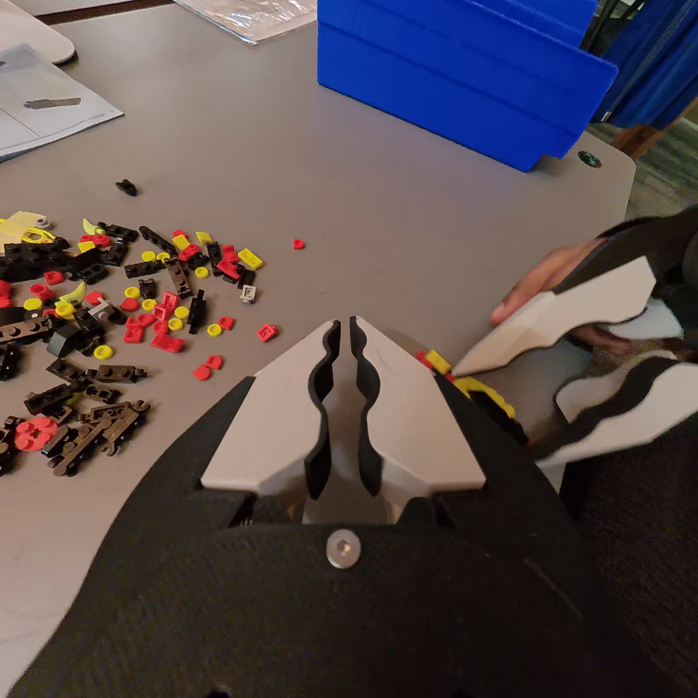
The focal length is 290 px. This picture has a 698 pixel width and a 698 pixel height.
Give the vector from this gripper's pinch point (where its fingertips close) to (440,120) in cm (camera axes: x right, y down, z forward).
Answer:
(10.2, -23.9, 17.2)

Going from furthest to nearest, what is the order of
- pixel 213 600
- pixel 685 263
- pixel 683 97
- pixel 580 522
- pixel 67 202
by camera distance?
pixel 683 97 > pixel 67 202 > pixel 580 522 > pixel 685 263 > pixel 213 600

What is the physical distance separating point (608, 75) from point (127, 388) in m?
0.437

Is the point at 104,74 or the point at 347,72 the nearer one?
the point at 104,74

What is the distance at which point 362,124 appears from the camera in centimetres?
31.9

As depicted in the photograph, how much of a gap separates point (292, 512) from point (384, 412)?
0.120ft

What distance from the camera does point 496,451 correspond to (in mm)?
71

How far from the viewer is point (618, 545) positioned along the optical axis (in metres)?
0.148

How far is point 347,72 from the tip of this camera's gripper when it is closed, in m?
0.327

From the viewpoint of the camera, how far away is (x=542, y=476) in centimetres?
6.6

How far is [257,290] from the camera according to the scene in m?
0.203

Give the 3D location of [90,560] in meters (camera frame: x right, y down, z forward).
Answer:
(-0.112, 0.091, 0.126)

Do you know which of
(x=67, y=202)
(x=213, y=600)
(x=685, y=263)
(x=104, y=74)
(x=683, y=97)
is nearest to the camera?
(x=213, y=600)

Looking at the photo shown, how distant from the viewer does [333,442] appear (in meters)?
0.168

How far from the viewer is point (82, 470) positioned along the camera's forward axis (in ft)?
0.457

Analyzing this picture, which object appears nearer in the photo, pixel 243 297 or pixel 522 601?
pixel 522 601

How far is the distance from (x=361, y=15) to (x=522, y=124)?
18.8cm

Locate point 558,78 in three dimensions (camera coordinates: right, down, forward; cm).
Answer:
(18.8, -24.3, 26.2)

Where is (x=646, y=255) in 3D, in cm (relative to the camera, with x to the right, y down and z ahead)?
(13.8, -4.4, 13.6)

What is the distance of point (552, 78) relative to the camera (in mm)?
265

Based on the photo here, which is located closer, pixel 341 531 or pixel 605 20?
pixel 341 531

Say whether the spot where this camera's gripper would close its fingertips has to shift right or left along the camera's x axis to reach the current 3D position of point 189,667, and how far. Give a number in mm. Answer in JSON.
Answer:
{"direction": "left", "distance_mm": 21}

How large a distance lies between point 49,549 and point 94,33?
0.448 meters

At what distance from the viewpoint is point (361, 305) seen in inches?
8.46

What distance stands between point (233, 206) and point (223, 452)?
0.220 meters

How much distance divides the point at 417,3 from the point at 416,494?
15.09 inches

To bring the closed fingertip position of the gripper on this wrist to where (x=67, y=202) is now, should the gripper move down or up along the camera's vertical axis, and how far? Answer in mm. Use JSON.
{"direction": "up", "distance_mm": 86}
